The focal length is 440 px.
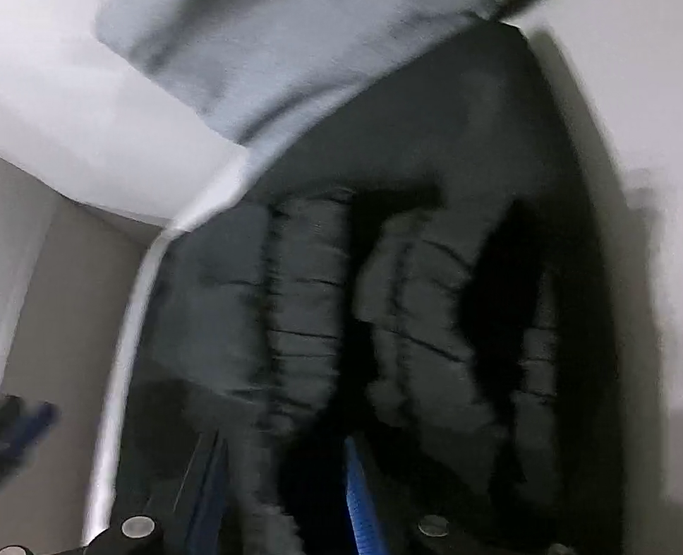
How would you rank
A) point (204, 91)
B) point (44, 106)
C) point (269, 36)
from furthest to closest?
point (44, 106)
point (204, 91)
point (269, 36)

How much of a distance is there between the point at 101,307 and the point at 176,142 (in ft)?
1.068

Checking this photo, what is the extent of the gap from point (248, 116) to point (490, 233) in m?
0.250

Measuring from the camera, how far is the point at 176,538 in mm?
67

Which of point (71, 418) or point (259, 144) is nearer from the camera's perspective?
point (259, 144)

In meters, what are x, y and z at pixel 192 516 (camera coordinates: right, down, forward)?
(-0.029, 0.047, 0.074)

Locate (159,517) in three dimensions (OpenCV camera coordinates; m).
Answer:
(-0.035, 0.048, 0.072)

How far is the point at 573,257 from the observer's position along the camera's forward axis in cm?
10.7

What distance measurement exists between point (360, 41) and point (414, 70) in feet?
0.199

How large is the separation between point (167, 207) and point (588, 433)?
2.017 feet

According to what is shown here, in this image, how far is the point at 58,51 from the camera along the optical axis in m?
0.357

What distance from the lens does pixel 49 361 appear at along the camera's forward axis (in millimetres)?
542

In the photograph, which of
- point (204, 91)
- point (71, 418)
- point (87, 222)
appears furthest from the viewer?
point (87, 222)

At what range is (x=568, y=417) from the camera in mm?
90

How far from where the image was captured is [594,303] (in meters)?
0.099

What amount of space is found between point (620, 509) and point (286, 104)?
0.285m

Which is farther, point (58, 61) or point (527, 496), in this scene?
point (58, 61)

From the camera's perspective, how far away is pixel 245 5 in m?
0.242

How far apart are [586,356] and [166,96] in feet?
1.470

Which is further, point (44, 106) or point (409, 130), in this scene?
point (44, 106)

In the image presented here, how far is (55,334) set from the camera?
0.561m

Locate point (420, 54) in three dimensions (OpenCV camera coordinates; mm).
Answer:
(39, -103, 181)

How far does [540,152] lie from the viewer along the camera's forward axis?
0.413ft
